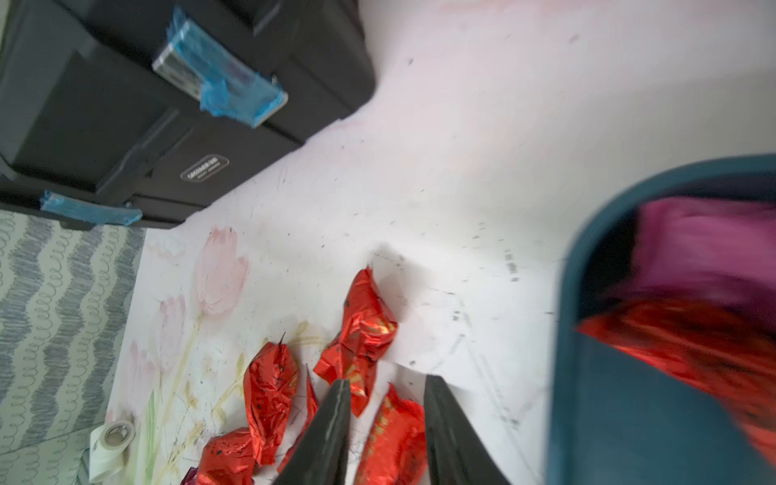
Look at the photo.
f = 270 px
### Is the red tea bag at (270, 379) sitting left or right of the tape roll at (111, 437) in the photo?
Right.

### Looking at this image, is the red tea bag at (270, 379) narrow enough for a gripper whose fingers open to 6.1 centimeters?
Yes.

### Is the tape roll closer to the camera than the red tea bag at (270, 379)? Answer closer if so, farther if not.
Farther.

